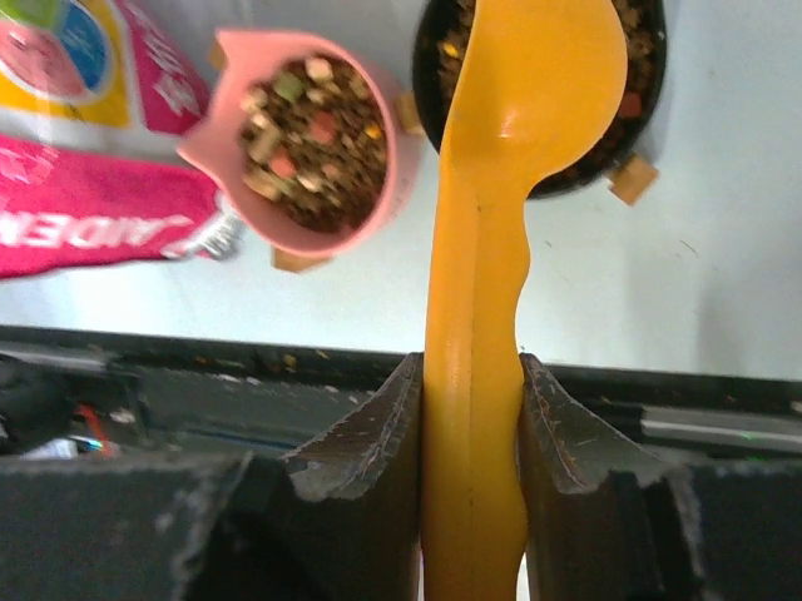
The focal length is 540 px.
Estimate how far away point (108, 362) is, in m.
0.498
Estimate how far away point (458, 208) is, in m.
0.124
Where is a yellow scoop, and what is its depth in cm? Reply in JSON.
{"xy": [543, 74], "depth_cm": 12.7}
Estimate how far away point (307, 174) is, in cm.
33.4
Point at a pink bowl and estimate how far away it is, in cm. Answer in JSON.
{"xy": [258, 50], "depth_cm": 30.5}
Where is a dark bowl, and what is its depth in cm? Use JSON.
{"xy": [613, 149], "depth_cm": 27.3}
